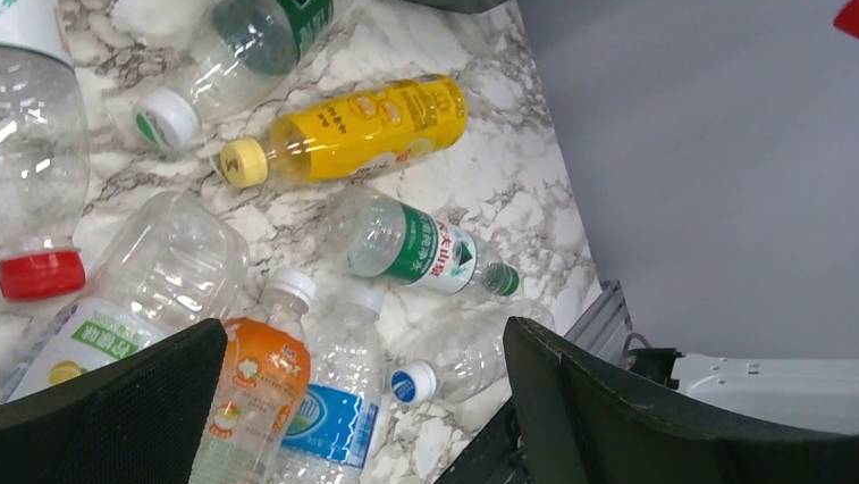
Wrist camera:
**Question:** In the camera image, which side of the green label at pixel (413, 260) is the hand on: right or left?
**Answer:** left

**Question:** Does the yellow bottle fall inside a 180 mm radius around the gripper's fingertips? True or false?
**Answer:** false

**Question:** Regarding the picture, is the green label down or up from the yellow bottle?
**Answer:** down

